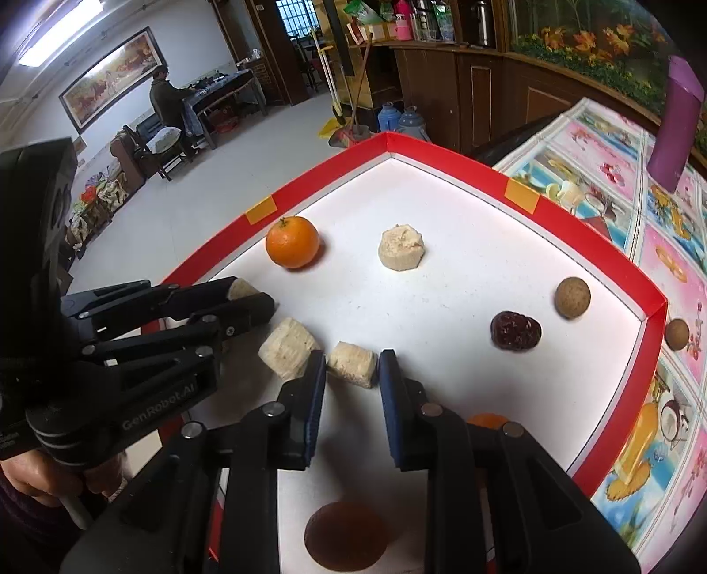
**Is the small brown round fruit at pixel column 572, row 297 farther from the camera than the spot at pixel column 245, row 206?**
no

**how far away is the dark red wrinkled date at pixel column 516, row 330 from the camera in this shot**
approximately 107 millimeters

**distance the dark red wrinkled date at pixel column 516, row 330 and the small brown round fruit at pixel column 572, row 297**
approximately 40 millimeters

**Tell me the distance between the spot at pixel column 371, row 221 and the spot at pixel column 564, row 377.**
approximately 156 millimeters

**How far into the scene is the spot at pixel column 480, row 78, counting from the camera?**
approximately 889 millimeters

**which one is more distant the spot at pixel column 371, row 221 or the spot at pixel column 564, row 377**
the spot at pixel column 371, row 221

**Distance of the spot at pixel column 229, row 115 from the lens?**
approximately 2937 millimeters

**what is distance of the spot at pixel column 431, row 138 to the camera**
approximately 1380 millimeters

